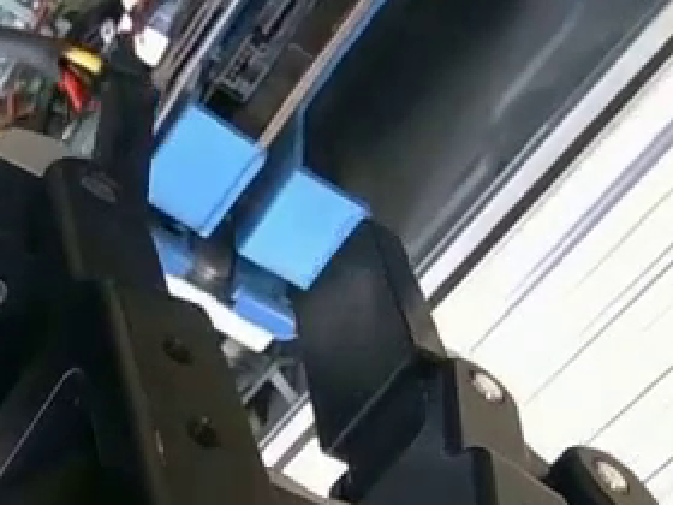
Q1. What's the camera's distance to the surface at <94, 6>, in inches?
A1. 11.8in

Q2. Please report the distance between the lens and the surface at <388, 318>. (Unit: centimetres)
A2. 14.4cm

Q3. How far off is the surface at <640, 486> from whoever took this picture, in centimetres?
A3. 12.5cm

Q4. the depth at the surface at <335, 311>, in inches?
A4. 6.3in

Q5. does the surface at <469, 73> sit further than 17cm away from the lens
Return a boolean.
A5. True

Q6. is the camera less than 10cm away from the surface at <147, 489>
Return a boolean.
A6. True

